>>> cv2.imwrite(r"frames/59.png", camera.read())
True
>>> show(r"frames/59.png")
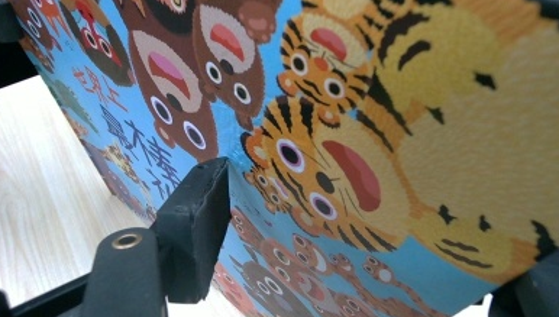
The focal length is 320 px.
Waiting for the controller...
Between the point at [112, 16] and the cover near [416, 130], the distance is 0.094 m.
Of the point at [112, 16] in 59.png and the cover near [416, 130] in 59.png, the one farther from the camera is the point at [112, 16] in 59.png.
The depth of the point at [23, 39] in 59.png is 0.200 m.
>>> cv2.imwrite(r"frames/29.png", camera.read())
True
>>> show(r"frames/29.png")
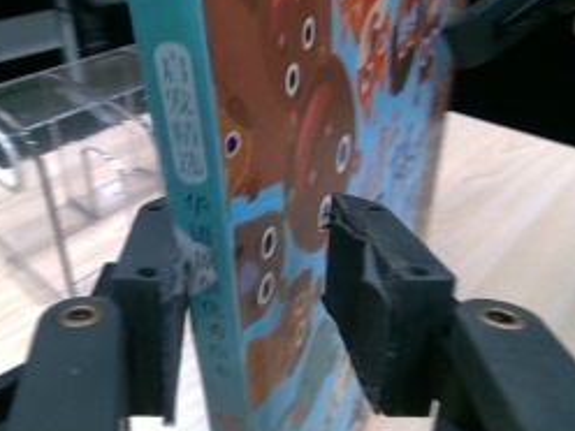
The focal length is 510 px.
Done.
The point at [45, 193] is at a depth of 0.259 m.
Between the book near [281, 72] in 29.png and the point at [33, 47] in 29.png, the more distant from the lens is the point at [33, 47] in 29.png.
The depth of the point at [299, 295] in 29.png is 0.116 m.
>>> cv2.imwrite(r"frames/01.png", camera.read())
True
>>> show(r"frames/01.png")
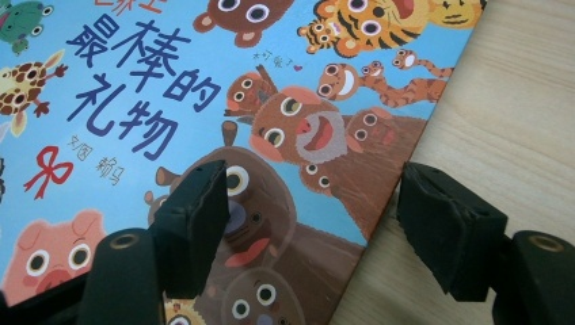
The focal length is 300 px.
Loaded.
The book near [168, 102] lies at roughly 0.130 m from the camera.
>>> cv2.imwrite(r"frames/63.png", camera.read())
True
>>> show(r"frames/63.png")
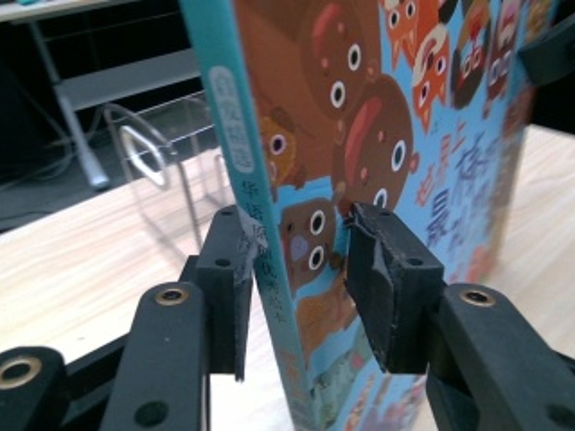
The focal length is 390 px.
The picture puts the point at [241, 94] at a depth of 0.067 m.
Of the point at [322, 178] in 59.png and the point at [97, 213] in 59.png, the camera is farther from the point at [97, 213] in 59.png.
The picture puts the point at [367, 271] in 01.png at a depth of 0.098 m.
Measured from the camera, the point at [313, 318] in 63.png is 0.097 m away.
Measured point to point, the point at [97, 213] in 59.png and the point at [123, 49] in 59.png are 0.266 m apart.
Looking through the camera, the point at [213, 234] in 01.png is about 0.077 m away.
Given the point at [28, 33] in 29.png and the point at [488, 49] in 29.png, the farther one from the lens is the point at [28, 33] in 29.png.
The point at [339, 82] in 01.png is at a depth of 0.111 m.
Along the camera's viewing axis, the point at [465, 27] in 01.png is 0.112 m out.
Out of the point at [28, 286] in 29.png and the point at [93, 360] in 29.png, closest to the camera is the point at [93, 360] in 29.png.
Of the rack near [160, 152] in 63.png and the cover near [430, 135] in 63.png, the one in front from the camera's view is the cover.
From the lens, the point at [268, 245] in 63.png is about 0.082 m away.
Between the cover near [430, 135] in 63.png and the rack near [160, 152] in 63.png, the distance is 0.195 m.
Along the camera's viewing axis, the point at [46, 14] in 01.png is 0.180 m out.
